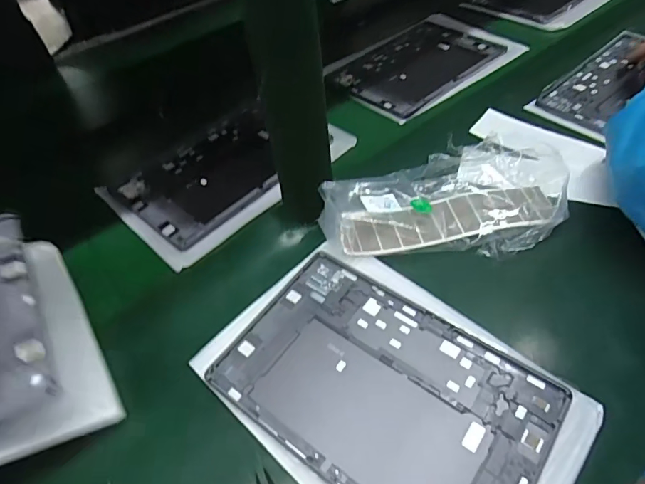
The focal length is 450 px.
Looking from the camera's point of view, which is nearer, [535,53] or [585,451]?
[585,451]

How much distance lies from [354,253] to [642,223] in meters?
0.267

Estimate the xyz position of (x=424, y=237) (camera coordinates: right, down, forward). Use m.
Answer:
(0.107, -0.005, 0.473)

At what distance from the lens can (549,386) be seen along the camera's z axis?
14.43 inches

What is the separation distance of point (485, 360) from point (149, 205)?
41.4cm

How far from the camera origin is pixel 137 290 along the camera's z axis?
0.460m

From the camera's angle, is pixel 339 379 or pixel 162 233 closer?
pixel 339 379

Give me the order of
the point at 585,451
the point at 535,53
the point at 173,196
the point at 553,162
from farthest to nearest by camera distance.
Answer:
the point at 535,53
the point at 173,196
the point at 553,162
the point at 585,451

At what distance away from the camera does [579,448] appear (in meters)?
0.335

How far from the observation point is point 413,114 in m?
0.632

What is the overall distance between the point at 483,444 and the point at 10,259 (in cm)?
39.3

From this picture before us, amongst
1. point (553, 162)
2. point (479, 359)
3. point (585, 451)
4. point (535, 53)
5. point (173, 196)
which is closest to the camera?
point (585, 451)

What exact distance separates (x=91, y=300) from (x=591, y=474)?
17.80 inches

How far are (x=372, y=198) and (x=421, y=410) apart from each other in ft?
0.695

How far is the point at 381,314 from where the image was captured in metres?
0.421

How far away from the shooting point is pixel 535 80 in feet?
2.154

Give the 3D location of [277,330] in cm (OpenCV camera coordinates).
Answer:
(-4.2, 8.2, 41.8)

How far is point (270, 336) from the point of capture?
1.359 feet

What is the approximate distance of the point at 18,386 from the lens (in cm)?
30.0

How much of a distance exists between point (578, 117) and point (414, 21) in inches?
14.80

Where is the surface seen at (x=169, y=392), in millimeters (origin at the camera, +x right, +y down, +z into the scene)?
(-136, 133, 401)

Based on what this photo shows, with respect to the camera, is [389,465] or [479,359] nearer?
[389,465]

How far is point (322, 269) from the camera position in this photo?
45.7 cm
